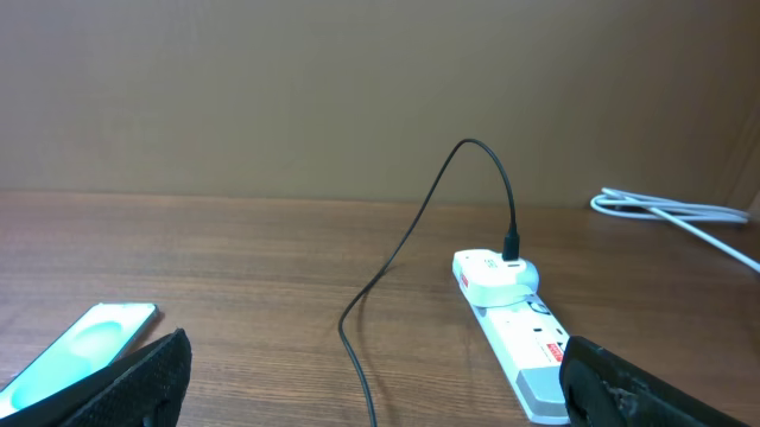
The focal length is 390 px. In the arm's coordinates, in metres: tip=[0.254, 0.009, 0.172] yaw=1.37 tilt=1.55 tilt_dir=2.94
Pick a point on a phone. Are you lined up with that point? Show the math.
Phone: pixel (109, 326)
Where the gripper would land if lowered straight down: below the picture
Offset right in the picture ≈ -0.247 m
Offset up in the picture ≈ 0.202 m
Picture right, in the arm's axes = (cos(yaw), sin(yaw)) = (cos(1.37), sin(1.37)) = (0.199, 0.980)
Picture up, in the arm's axes = (-sin(yaw), cos(yaw)) = (-0.980, 0.199)
Move = offset right × picture right + offset up × picture up = -0.247 × (0.199, 0.980) + 0.202 × (-0.980, 0.199) = (-0.247, -0.202) m
New position = tip + move = (0.254, 0.009) + (-0.247, -0.202) = (0.007, -0.193) m
Length of the move = √((-0.247)² + (-0.202)²) = 0.319 m
Lined up (within 0.02 m)? 0.319 ≥ 0.02, so no
